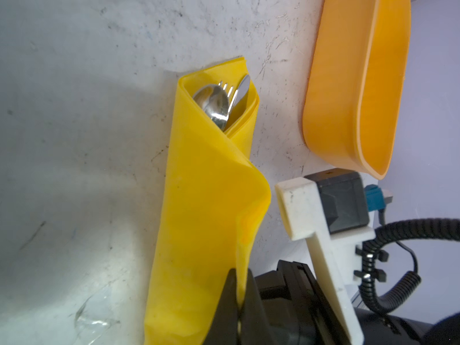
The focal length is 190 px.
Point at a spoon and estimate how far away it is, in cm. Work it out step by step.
Position in the image: (210, 97)
Opposite edges: (202, 87), (228, 116)
Size in the image = sqrt((228 - 202)^2 + (116 - 87)^2) = 39 px
Actual size: about 2.7 cm
Distance = focal length * actual size / size in the image = 190 * 2.7 / 39 = 13.2 cm
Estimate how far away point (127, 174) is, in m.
0.113
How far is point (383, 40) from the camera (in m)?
0.305
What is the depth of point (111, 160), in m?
0.108
